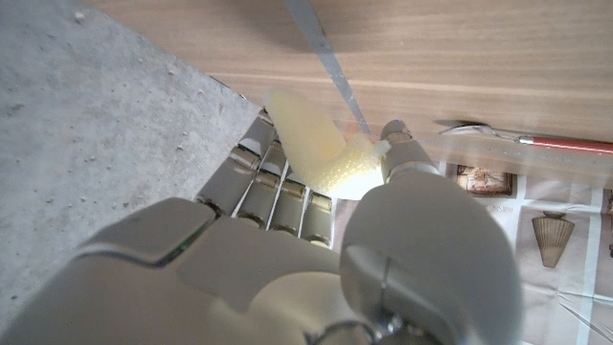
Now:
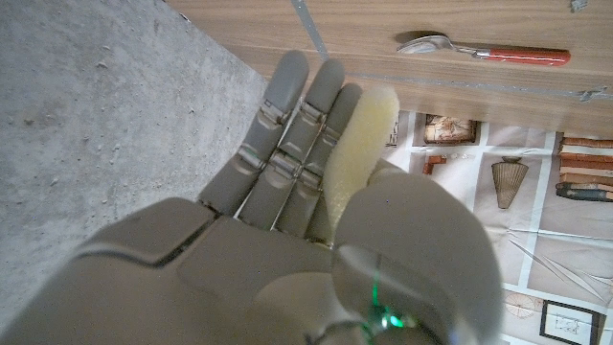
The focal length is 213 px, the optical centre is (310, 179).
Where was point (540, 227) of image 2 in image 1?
[596, 292]
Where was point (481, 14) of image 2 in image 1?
[525, 117]
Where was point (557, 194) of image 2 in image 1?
[611, 255]
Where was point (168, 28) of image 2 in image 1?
[229, 107]
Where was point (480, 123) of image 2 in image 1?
[516, 175]
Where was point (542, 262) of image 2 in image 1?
[601, 331]
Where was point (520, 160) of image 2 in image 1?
[564, 216]
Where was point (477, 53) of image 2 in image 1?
[520, 140]
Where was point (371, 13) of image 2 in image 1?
[416, 108]
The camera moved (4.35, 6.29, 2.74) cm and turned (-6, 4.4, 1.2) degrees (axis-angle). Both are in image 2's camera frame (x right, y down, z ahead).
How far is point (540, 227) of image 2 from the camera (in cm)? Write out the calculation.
Match in image 1: (596, 292)
Lens distortion: small, but non-square pixels can throw off triangulation
Depth by eye: about 56.9 cm
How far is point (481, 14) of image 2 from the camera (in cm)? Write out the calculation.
Match in image 1: (525, 117)
Lens distortion: small, but non-square pixels can throw off triangulation
Depth by eye: about 22.1 cm
